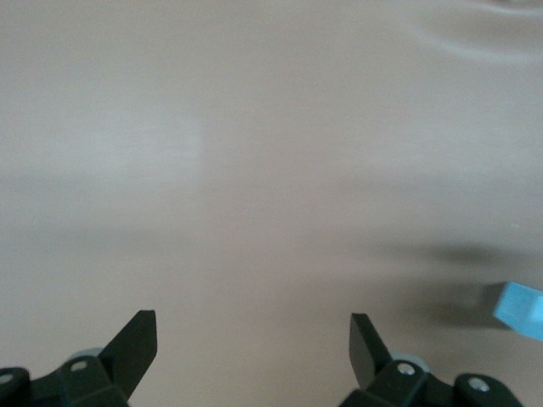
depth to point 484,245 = 19 in
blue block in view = yep
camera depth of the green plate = green plate not found
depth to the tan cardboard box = not in frame
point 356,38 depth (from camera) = 18 in
